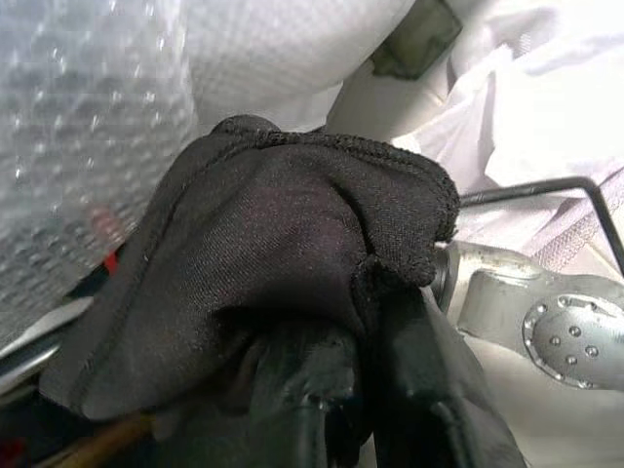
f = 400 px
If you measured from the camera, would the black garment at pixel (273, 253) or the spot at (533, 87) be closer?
the black garment at pixel (273, 253)

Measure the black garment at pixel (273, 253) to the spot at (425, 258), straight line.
~3 cm

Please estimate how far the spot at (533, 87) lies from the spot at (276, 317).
~37 cm

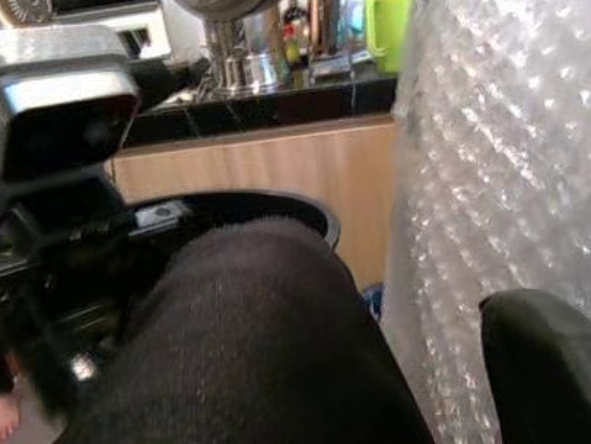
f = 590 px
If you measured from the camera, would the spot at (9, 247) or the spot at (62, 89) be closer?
the spot at (62, 89)

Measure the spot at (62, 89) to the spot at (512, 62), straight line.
~13 cm

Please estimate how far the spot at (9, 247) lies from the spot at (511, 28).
~19 cm

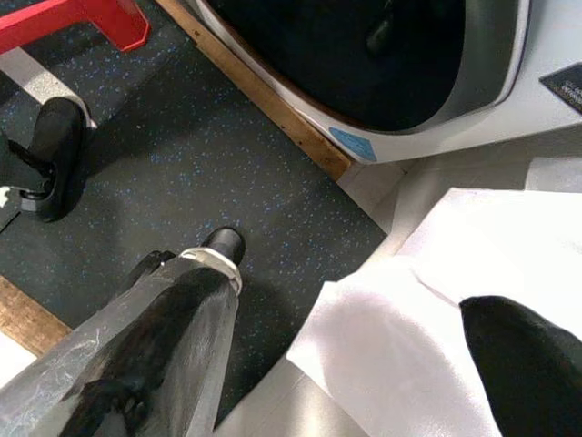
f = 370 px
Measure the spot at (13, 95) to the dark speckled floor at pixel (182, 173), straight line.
~27 cm

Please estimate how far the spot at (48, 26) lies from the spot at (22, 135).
~18 cm

